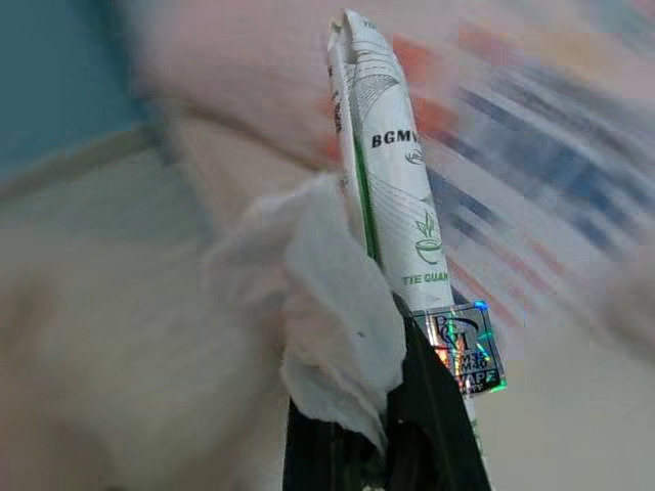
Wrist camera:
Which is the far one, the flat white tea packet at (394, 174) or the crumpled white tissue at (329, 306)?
The flat white tea packet.

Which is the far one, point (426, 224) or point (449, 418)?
Point (426, 224).

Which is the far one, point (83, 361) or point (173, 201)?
Point (173, 201).

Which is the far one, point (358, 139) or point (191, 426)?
Point (191, 426).

